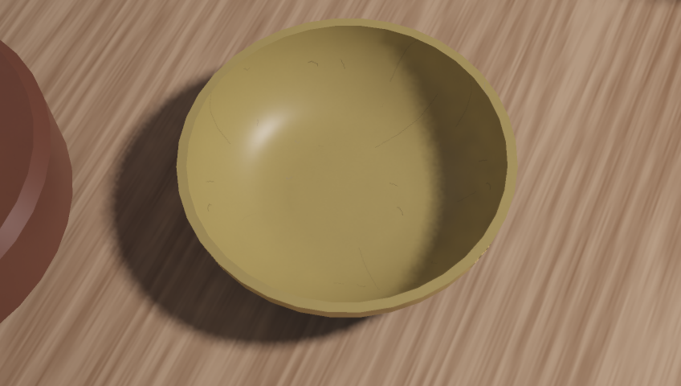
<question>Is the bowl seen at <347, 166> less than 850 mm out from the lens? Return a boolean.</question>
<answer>true</answer>
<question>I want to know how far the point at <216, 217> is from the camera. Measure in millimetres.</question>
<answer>323</answer>
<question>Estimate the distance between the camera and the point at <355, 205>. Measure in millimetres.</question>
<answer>336</answer>
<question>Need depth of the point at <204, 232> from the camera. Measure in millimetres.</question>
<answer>305</answer>
